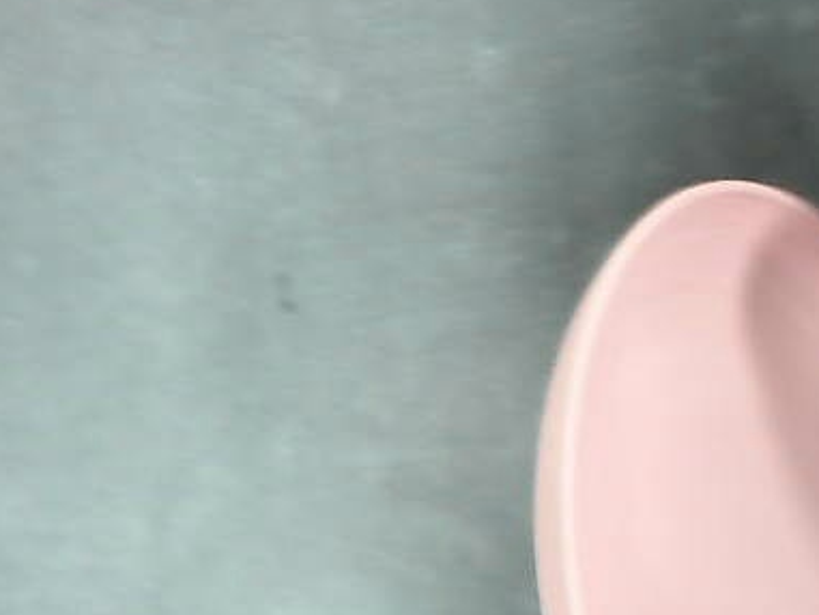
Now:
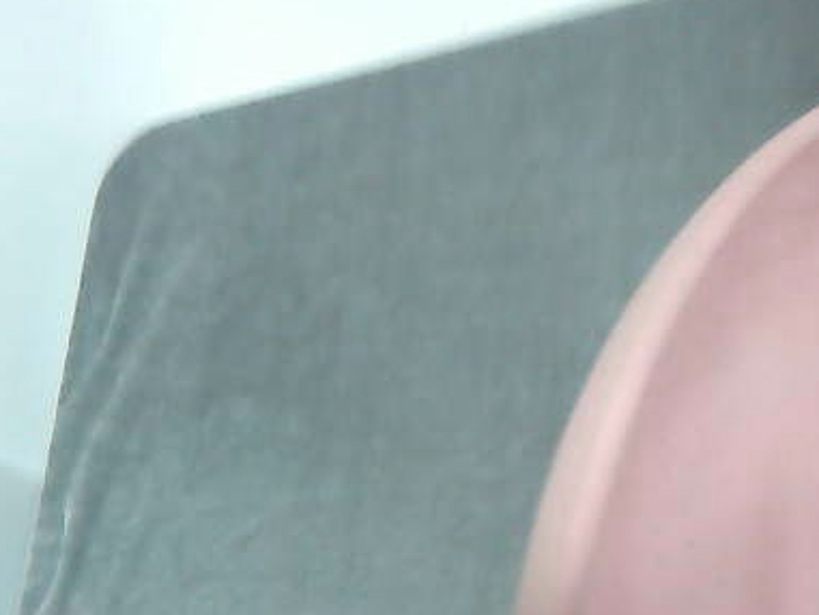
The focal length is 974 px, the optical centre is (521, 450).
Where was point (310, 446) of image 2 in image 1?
out of view
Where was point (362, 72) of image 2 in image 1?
out of view
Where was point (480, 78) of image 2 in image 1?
out of view
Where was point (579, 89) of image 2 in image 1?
out of view
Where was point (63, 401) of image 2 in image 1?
out of view
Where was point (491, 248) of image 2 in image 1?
[145, 2]
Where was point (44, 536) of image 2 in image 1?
out of view
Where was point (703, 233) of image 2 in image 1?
moved
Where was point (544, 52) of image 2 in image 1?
out of view
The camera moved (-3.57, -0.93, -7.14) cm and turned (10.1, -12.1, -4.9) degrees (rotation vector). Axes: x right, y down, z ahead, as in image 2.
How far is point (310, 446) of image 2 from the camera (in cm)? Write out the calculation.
Match in image 1: out of view, so can't triangulate
Estimated depth ≈ 54.3 cm
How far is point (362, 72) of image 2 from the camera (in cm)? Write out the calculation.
Match in image 1: out of view, so can't triangulate
Estimated depth ≈ 61.1 cm
